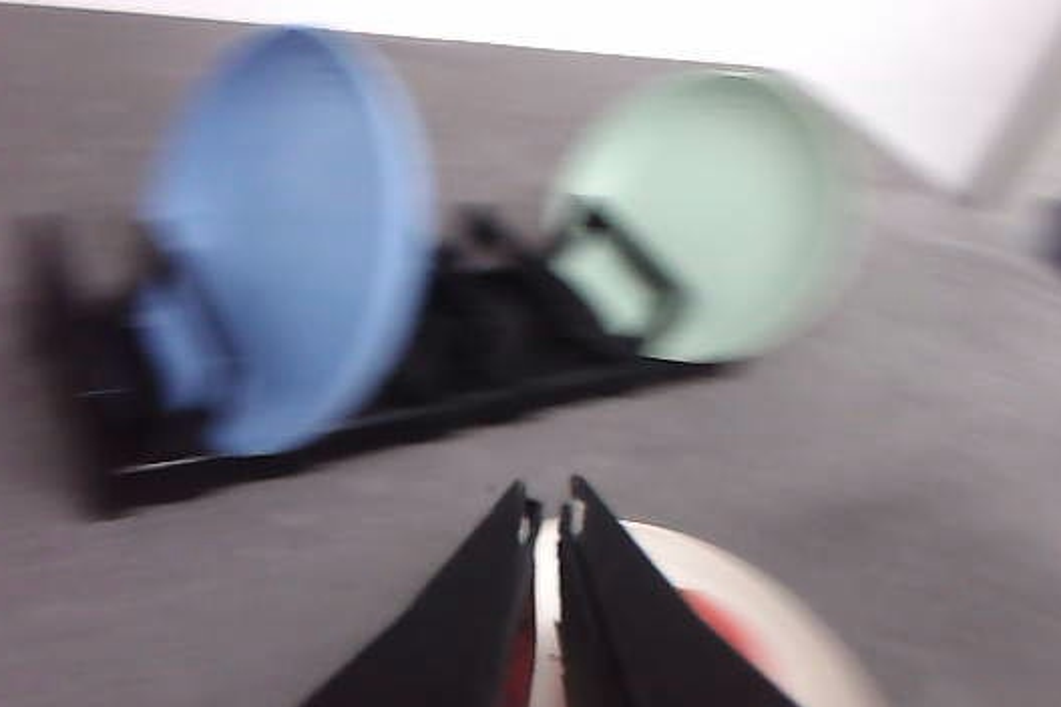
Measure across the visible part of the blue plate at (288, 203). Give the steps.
Physical span ≈ 19.7 cm
Opposite edges: (274, 451), (298, 30)
Span in pixels = √((298 - 274)² + (451 - 30)²) = 422 px
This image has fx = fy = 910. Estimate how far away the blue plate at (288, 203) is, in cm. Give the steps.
Depth = focal length × physical span / span in pixels = 910 × 19.7 / 422 = 42.5 cm
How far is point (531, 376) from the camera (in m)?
0.523
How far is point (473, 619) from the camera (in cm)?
8.7
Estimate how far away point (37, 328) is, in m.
0.449
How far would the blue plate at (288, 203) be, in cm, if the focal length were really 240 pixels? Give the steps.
Depth = focal length × physical span / span in pixels = 240 × 19.7 / 422 = 11.2 cm
